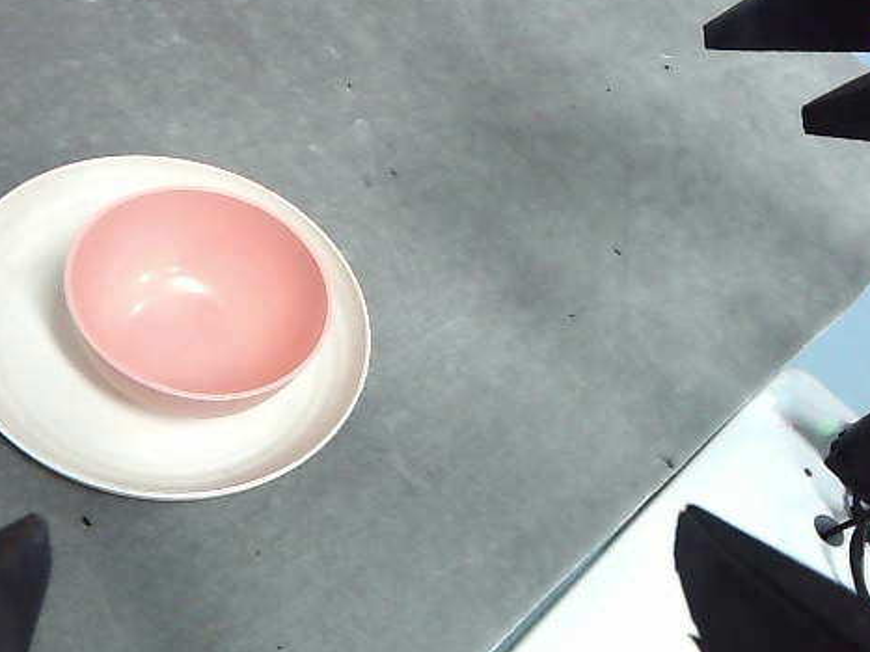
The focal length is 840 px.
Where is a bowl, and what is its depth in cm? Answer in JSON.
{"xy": [196, 297], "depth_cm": 44.3}
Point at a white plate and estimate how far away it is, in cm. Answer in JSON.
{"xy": [23, 367], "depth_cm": 39.2}
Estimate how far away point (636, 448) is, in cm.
48.9
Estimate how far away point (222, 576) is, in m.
0.373
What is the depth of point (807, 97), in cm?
80.5
